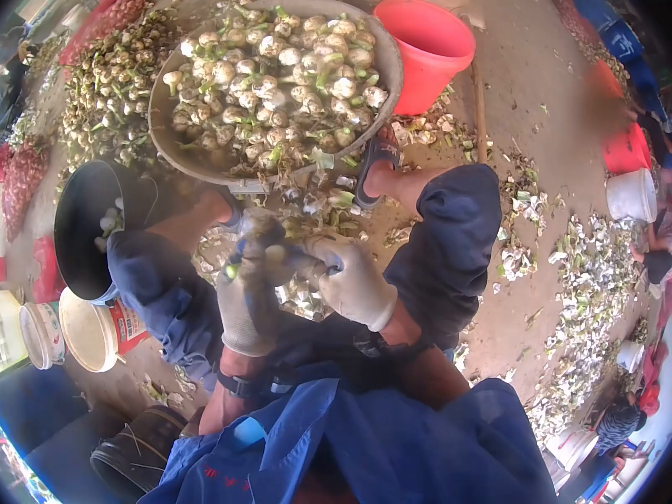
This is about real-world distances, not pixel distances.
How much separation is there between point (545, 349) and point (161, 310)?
4.886 ft

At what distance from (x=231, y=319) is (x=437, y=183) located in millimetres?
378

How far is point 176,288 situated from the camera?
14.17 inches

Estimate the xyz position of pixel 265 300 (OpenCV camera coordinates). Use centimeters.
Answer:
(-8.1, 5.5, 28.4)

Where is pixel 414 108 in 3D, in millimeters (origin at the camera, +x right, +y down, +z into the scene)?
(283, -501, 779)

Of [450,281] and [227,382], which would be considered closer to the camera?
[227,382]

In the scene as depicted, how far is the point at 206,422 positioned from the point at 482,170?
57.6cm

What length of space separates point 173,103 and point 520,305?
1389mm

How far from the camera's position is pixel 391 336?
30.1 centimetres

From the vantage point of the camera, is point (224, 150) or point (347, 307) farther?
point (224, 150)

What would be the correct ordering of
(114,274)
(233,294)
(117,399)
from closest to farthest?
(233,294) < (114,274) < (117,399)

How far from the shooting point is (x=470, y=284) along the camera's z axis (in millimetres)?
358

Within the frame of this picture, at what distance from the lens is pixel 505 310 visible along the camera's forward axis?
34.13 inches

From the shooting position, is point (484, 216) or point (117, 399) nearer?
point (484, 216)

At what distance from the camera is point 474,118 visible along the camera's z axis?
0.806 metres

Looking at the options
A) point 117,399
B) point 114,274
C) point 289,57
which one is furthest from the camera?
point 117,399

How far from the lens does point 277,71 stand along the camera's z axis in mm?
500

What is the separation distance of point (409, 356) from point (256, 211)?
1.899ft

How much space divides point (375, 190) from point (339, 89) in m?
0.333

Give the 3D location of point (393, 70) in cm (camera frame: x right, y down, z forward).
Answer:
(13.5, -40.3, 46.2)

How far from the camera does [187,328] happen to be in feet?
1.166

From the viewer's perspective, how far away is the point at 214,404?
11.28 inches

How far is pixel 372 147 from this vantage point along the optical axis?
0.765m
